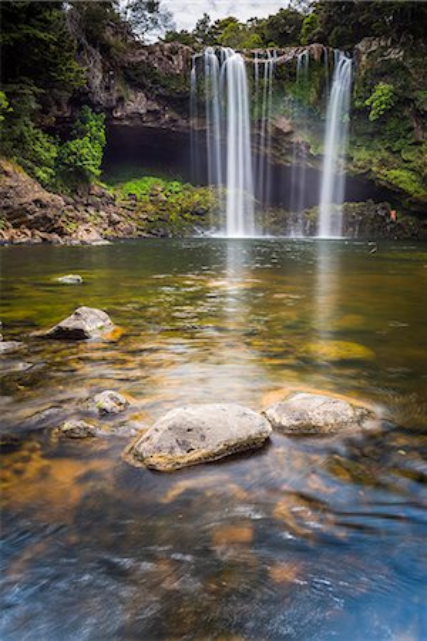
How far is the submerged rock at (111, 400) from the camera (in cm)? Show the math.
Endpoints: (92, 401), (129, 401)
Physical span ≈ 25.0 cm
Apparent span = 129 − 92 = 37 px
Focal length ≈ 490 px
Depth = focal length × physical span / apparent span = 490 × 25.0 / 37 = 331.1 cm
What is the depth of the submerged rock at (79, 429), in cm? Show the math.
Endpoints: (57, 429), (96, 429)
Physical span ≈ 23.7 cm
Apparent span = 96 − 57 = 39 px
Depth = focal length × physical span / apparent span = 490 × 23.7 / 39 = 297.8 cm
